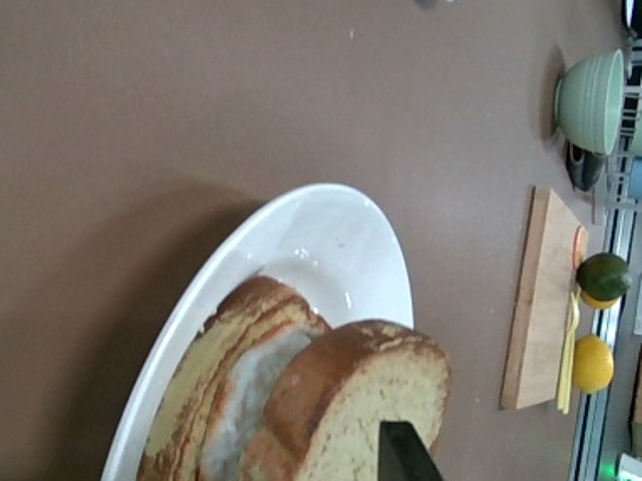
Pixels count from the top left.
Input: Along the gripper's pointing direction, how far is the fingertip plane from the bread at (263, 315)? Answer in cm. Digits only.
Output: 7.6
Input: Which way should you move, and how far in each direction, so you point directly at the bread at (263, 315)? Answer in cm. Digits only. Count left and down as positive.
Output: -2.3, -0.9
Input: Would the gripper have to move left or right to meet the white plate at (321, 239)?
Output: right
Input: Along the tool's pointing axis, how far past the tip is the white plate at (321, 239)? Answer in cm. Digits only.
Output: 11.4
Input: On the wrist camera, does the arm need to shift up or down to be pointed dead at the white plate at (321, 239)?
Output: up
